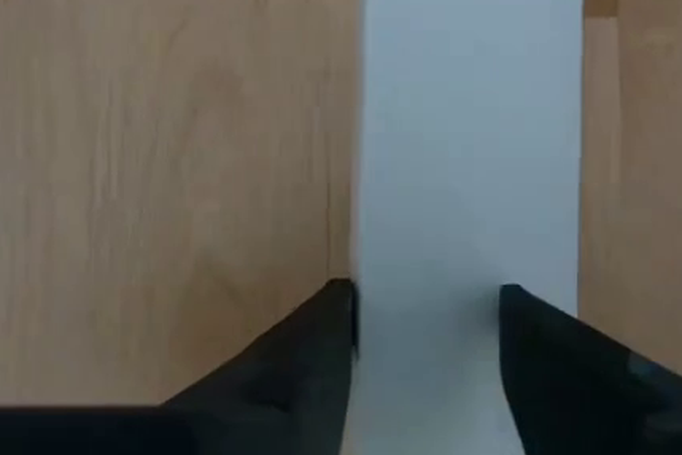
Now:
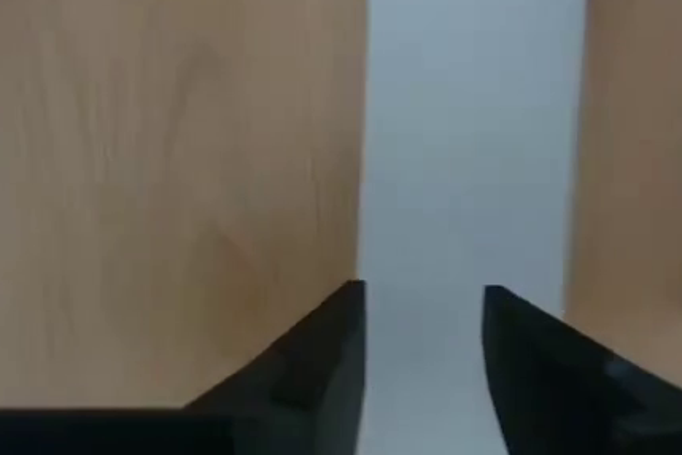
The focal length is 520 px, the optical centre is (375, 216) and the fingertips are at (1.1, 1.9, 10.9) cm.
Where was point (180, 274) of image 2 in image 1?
[165, 300]
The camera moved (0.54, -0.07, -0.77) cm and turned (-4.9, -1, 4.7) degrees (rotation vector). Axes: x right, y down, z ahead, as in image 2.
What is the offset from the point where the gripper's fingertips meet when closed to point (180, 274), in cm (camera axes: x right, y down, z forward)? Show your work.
Same point in image 1: (165, 300)
Lens distortion: small
Corrected for the turn = (165, 300) rotated by (4.9, 1, -4.7) degrees = (183, 271)
Disparity in x = 183 - 180 = 3 px, too small to triangulate
Estimated depth: about 13.7 cm
Right of the camera = (x - centre x) * depth / focal length = (180 - 375) * 13.7 / 520 = -5.1 cm
Down from the camera = (y - centre y) * depth / focal length = (274 - 216) * 13.7 / 520 = 1.5 cm
From the fingertips = (right, down, depth) - fingertips = (-5.1, 1.5, 13.7) - (1.1, 1.9, 10.9) = (-6.2, -0.4, 2.8) cm
Between the fingers? no
